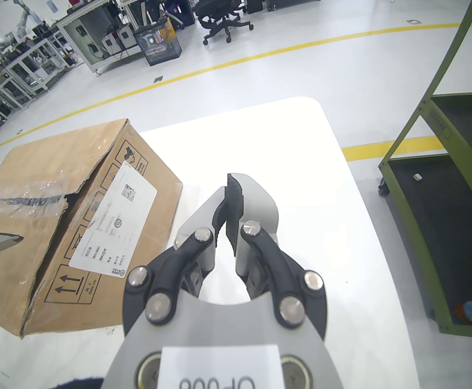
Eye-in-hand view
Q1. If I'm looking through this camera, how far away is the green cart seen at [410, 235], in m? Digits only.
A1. 0.602

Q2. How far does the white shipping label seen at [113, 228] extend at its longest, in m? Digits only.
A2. 0.131

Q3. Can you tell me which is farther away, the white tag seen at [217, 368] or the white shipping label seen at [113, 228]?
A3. white shipping label

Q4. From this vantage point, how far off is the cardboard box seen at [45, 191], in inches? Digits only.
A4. 7.6

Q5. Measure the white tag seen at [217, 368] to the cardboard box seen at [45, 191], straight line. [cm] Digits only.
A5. 26.0

